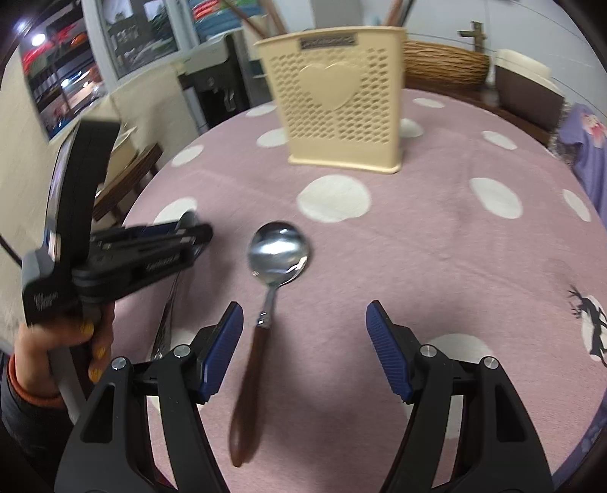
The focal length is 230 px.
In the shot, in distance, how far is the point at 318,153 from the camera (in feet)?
0.82

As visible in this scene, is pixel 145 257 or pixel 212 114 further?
pixel 212 114

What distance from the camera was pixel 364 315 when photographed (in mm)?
142

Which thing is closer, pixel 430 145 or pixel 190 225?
pixel 190 225

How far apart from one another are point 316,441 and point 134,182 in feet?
1.80

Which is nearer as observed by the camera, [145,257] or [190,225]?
[145,257]

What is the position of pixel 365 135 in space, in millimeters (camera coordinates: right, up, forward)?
(62, 110, 210)

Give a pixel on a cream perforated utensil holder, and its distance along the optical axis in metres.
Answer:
(338, 102), 0.191 metres

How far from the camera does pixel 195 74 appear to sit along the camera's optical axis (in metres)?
0.67

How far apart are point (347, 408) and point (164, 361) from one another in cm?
9.8

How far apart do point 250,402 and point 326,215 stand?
0.521 feet

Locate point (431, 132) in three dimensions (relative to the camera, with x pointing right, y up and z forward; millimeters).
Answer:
(193, 171, 286)

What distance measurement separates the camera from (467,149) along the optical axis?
24.6 centimetres

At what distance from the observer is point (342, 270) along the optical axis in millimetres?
166

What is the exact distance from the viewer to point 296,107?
213mm

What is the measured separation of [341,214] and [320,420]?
16.1 centimetres

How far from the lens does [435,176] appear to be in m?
0.22

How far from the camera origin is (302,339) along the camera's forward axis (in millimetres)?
138
